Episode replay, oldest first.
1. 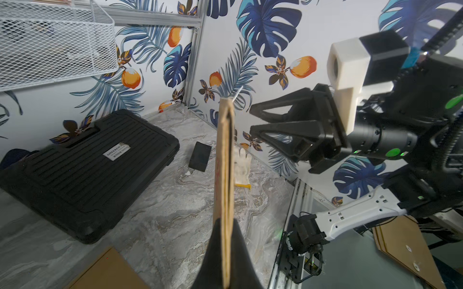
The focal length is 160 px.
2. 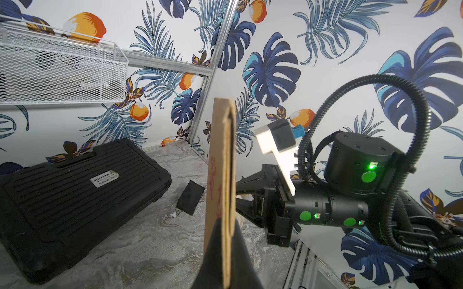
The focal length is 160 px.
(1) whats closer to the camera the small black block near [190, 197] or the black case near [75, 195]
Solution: Depth-wise, of the small black block near [190, 197] and the black case near [75, 195], the nearer is the black case.
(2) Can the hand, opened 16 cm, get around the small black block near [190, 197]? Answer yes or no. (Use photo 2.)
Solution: yes
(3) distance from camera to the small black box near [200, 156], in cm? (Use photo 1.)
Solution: The small black box near [200, 156] appears at a camera distance of 65.9 cm.
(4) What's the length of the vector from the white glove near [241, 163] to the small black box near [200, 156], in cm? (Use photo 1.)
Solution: Measured in 3D, the distance from the white glove near [241, 163] to the small black box near [200, 156] is 20.4 cm.
